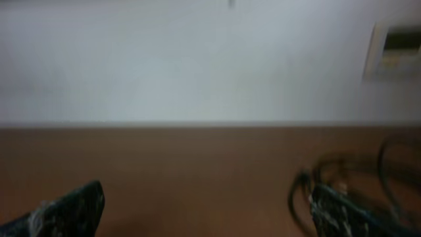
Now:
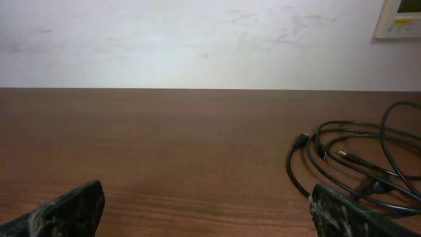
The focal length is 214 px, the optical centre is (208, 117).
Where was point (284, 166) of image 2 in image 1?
[286, 202]
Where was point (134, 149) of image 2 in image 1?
[140, 186]
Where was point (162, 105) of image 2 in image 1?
[167, 139]
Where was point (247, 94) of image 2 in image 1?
[249, 127]
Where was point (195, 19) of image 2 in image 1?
[197, 60]
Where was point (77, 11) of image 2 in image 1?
[90, 55]
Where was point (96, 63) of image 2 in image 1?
[105, 100]
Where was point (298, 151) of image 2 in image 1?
[300, 187]
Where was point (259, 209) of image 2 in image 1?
out of view
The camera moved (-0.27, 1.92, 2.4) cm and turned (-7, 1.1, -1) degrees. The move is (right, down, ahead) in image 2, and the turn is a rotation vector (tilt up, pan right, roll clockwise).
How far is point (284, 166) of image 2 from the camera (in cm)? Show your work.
In image 1: (286, 202)
Lens distortion: small
Corrected for the turn = (286, 202) rotated by (7, -1.1, 1) degrees = (277, 174)
Shift in y = 174 − 166 = 8 px, too small to triangulate
Estimated depth ≈ 34.5 cm
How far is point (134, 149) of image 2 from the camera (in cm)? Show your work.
In image 1: (140, 186)
Lens distortion: small
Corrected for the turn = (140, 186) rotated by (7, -1.1, 1) degrees = (137, 157)
Shift in y = 157 − 149 = 8 px, too small to triangulate
Estimated depth ≈ 39.5 cm
